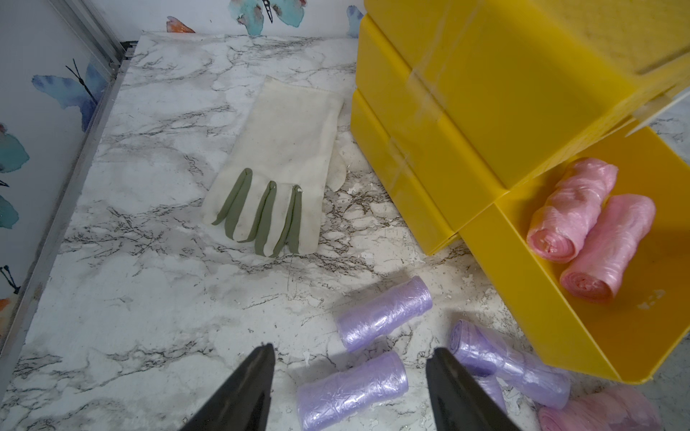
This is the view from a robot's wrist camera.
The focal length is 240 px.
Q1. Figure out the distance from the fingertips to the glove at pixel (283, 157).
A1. 28.4 centimeters

